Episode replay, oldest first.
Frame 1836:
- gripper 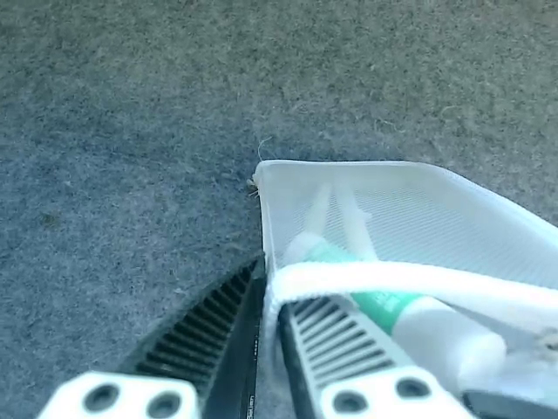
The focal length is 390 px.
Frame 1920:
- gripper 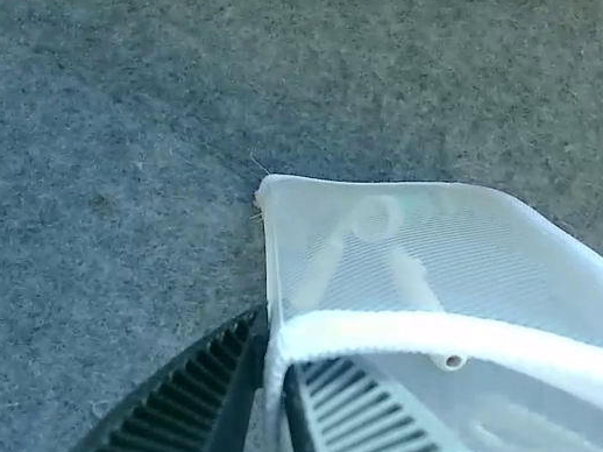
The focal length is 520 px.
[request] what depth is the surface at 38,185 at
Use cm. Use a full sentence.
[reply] The z-distance from the camera to the surface at 38,185 is 28.3 centimeters.
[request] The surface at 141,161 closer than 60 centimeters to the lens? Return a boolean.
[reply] true
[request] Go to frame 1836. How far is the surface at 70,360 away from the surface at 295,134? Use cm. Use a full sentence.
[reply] Between the surface at 70,360 and the surface at 295,134, the distance is 22.0 centimeters.
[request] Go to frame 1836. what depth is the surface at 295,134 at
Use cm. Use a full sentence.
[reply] The distance between the camera and the surface at 295,134 comes out to 29.8 centimeters.
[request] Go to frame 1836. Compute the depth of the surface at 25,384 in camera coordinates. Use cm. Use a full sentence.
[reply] As far as I can tell, the surface at 25,384 is 25.8 centimeters from the camera.
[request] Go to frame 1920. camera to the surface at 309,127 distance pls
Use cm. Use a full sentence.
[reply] The depth of the surface at 309,127 is 31.1 centimeters.
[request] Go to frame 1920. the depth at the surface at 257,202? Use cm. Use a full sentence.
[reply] Seen from the camera, the surface at 257,202 lies at a depth of 29.3 centimeters.
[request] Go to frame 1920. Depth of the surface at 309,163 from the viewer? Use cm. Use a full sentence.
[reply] As far as I can tell, the surface at 309,163 is 30.5 centimeters from the camera.
